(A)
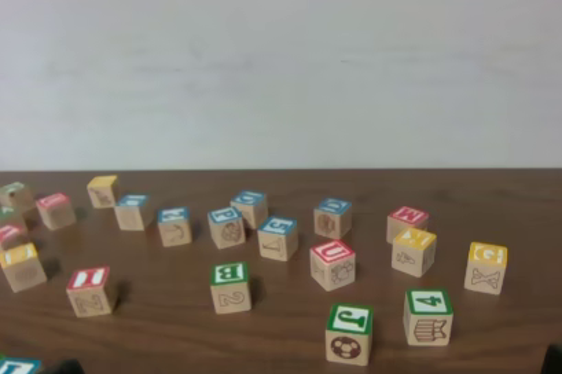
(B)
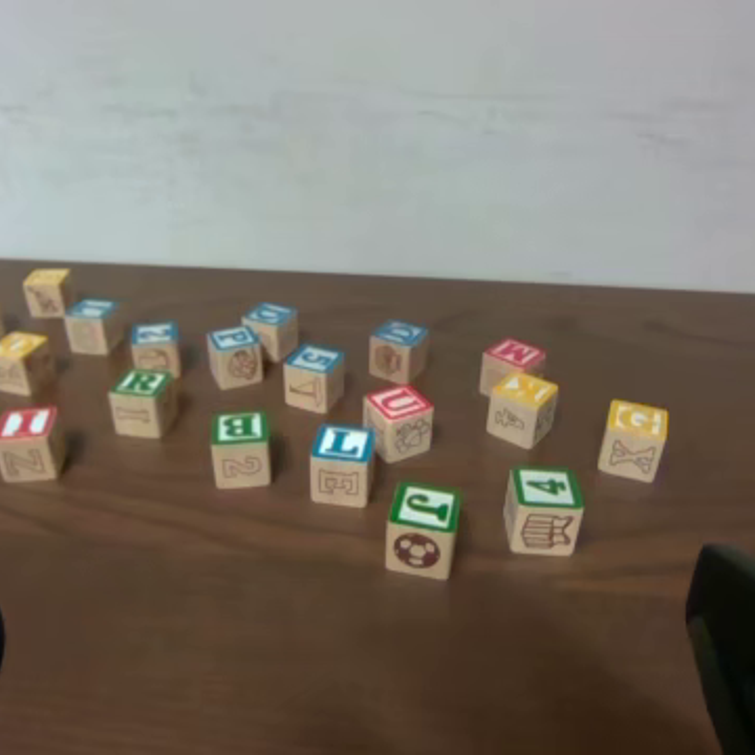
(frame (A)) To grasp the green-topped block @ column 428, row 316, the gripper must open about 34 millimeters.
